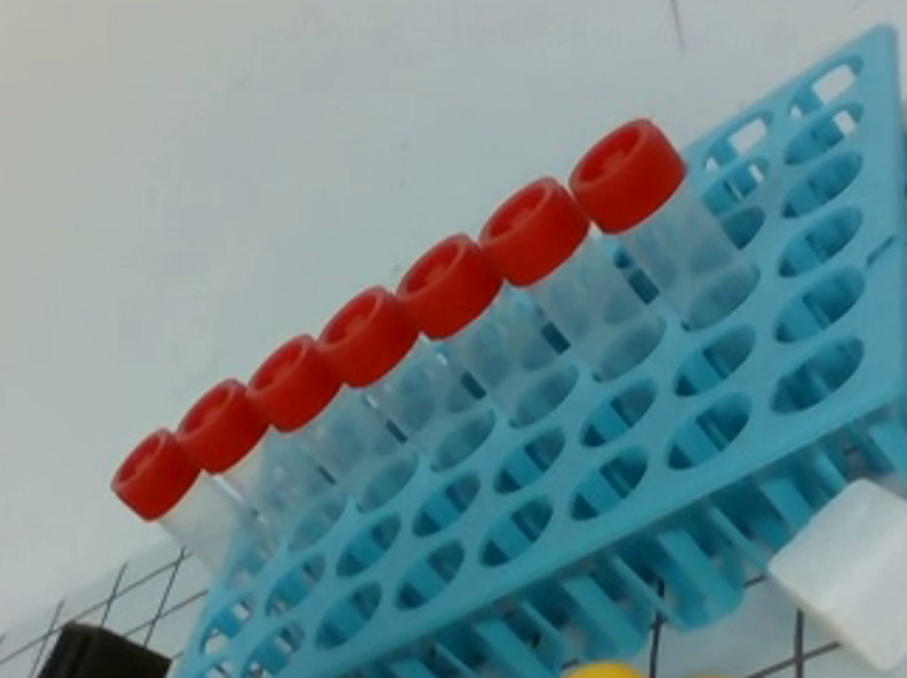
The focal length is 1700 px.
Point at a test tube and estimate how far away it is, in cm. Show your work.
Location: (538, 241)
Edge pixels: (508, 199), (639, 362)
Size in the image = √((639 - 508)² + (362 - 199)²) = 209 px
True size ≈ 5.8 cm
Depth = focal length × true size / size in the image = 1700 × 5.8 / 209 = 47.2 cm
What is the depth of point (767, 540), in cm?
44.2
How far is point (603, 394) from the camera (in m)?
0.474
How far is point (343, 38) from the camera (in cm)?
60.6
